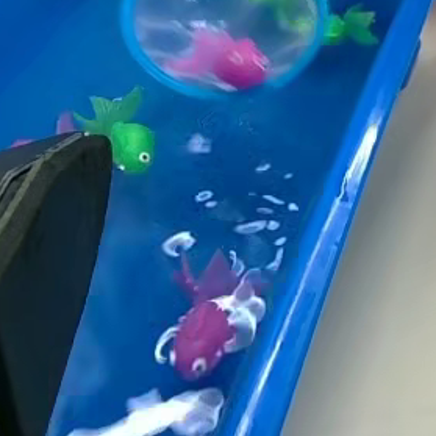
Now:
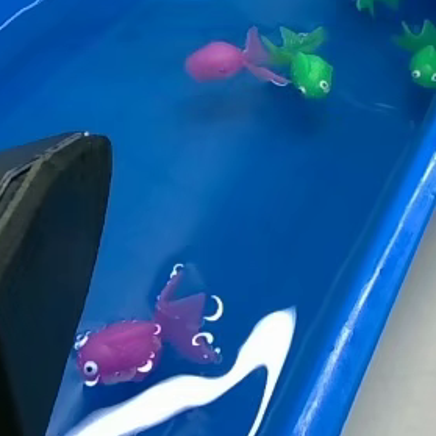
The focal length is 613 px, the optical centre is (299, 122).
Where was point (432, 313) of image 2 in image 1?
[372, 347]
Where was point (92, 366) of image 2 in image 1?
out of view
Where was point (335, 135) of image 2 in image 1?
[254, 170]
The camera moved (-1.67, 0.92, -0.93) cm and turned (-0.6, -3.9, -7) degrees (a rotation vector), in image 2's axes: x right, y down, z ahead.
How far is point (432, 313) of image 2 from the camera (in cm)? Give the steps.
In image 1: (372, 347)
Lens distortion: small
Without the rotation = (372, 347) rotated by (0.6, 3.9, 7) degrees = (386, 352)
Shift in x = 386 - 432 = -46 px
Pixels from centre = 386 - 299 = 87 px
Depth = (focal length * move right - pixels from centre * move ahead) / shift = (613 * (-1.67) - 87 * (-0.93)) / (-46) = (-1023.71 - (-80.91)) / (-46) = -942.8 / (-46) = 20.5 cm
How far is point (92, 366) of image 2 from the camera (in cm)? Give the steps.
In image 1: out of view, so can't triangulate
Depth by eye ~ 16.9 cm
